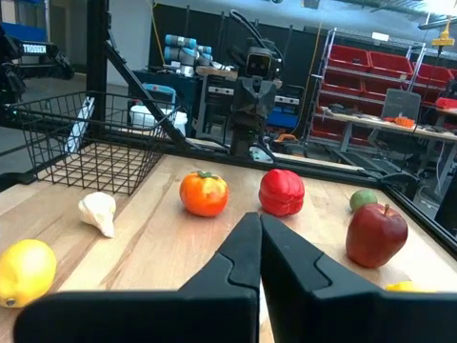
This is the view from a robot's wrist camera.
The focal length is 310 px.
Q1. Would you disagree or agree with calling it a mistake to say the red apple is left of the gripper from the camera's view?
A1. agree

Q2. Someone ordered these by distance from the lens, farthest first: the garlic bulb, then the lemon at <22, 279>. Is that wrong or correct?
A2. correct

Q3. If this image had been mistakenly mirrored left-to-right, on which side of the garlic bulb would the orange tomato at <204, 187> appear, left or right?
A3. left

Q4. Which of left or right would make the claim 'the lemon isn't on the gripper's ___' the truth, judging by the camera view?
A4. right

Q5. If the image were flipped left-to-right, on which side of the orange tomato at <204, 187> would the garlic bulb be, left or right?
A5. right

Q6. Rotate the picture 90 degrees clockwise. Does the lemon end up below or above the red apple?
A6. above

